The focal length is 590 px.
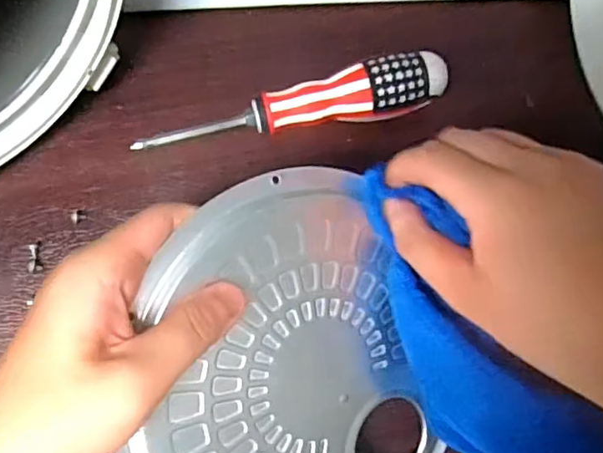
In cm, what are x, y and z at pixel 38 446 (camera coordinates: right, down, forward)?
(-8.8, 7.4, 19.2)

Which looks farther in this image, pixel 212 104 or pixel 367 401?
pixel 212 104

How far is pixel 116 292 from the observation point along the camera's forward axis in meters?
0.21

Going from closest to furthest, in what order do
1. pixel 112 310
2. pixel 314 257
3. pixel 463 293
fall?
pixel 112 310
pixel 463 293
pixel 314 257

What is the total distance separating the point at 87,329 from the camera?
0.20 metres

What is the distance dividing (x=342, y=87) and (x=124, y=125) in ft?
0.43

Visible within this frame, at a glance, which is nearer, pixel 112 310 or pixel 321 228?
pixel 112 310

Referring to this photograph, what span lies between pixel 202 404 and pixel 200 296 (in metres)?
0.05

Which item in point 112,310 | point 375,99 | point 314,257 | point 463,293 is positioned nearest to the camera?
point 112,310

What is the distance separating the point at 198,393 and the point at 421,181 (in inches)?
5.02

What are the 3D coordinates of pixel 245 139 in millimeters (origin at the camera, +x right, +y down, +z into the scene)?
(-33, -52, 346)

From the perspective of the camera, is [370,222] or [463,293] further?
[370,222]

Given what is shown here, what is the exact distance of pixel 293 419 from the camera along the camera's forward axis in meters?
0.26

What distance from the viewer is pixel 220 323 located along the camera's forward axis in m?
0.23

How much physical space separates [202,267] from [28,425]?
84 mm

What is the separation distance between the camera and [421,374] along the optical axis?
0.27 meters

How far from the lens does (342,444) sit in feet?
0.89

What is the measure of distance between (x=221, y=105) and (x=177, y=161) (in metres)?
0.05

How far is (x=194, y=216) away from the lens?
0.24 meters

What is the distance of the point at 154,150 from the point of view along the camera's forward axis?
1.120 ft

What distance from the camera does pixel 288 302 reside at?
255mm

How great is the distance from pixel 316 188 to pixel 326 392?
0.301ft

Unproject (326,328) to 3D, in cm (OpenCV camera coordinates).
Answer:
(1.1, 4.6, 26.5)
